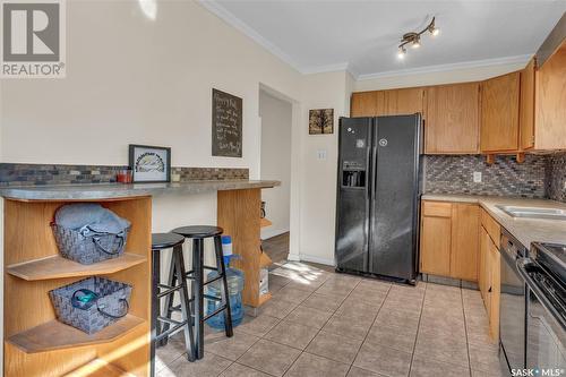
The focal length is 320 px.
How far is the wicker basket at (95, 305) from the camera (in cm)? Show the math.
Edge pixels: (48, 295), (131, 295)
Physical span ≈ 38.2 cm
Apparent span = 131 - 48 = 83 px
Distance from the camera = focal length × physical span / apparent span = 320 × 38.2 / 83 = 147.3 cm
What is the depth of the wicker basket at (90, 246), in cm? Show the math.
Edge pixels: (55, 241), (126, 242)
Physical span ≈ 31.0 cm
Apparent span = √((126 - 55)² + (242 - 241)²) = 71 px
Distance from the camera = focal length × physical span / apparent span = 320 × 31.0 / 71 = 139.7 cm
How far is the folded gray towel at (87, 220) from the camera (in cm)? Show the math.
Edge pixels: (53, 222), (130, 222)
Physical span ≈ 33.7 cm
Apparent span = 130 - 53 = 77 px
Distance from the camera = focal length × physical span / apparent span = 320 × 33.7 / 77 = 140.1 cm
